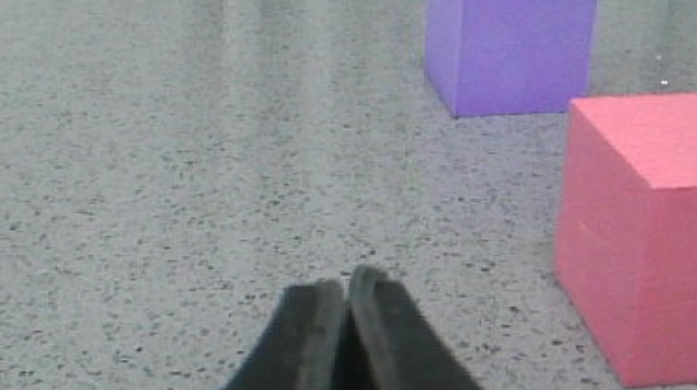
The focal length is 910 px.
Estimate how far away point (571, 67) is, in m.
0.405
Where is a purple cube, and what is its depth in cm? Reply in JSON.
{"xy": [512, 15], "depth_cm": 39.1}
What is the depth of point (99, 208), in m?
0.328
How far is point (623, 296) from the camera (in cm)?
23.7
